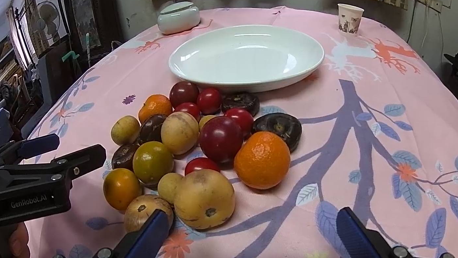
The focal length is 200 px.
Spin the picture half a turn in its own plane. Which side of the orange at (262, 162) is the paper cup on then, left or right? Left.
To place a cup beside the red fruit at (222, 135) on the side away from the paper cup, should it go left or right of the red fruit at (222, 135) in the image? Left.
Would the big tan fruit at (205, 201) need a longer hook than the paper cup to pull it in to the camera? No.
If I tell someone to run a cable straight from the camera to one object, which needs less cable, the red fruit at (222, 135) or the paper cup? The red fruit.
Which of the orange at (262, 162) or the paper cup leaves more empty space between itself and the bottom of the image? The paper cup.
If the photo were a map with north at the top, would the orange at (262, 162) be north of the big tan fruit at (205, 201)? Yes.
